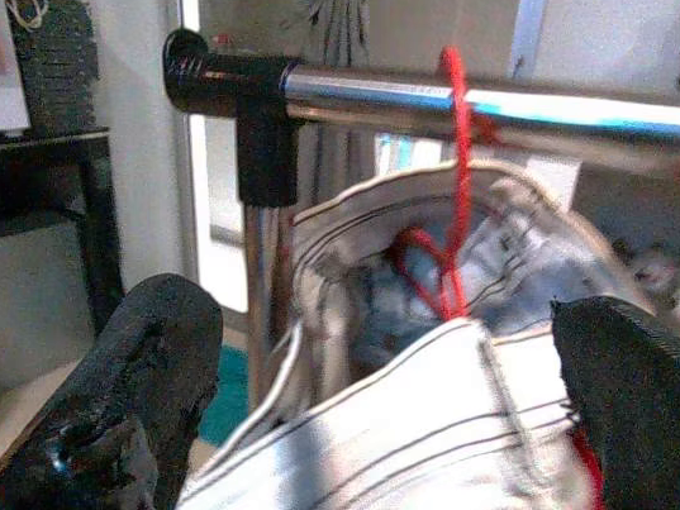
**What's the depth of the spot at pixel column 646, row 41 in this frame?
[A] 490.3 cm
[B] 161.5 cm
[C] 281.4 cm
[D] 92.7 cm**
[D]

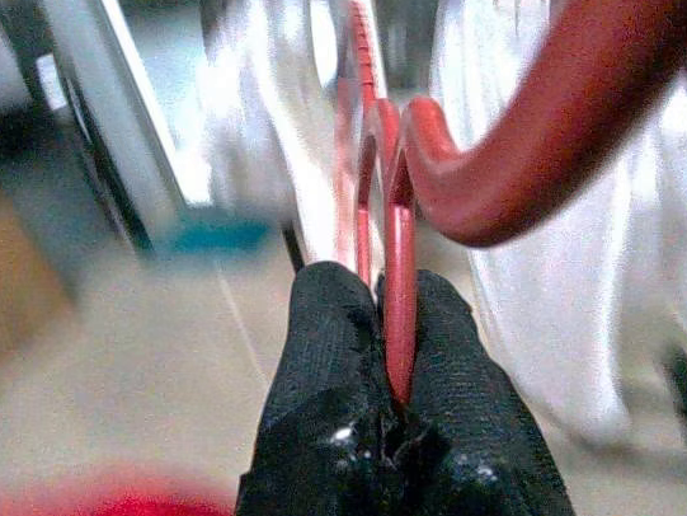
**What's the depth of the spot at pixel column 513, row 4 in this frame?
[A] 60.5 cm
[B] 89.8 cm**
[A]

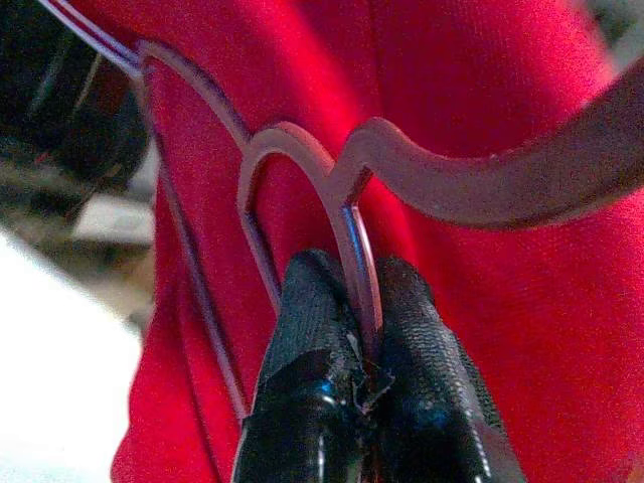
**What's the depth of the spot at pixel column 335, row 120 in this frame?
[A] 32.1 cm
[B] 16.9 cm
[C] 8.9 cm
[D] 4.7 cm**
[C]

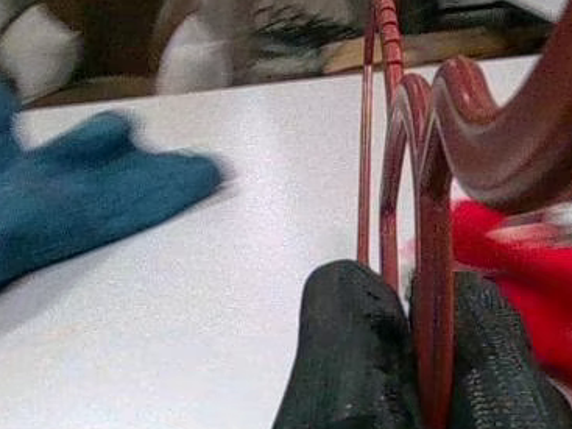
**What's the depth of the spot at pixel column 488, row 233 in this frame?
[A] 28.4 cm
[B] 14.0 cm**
[A]

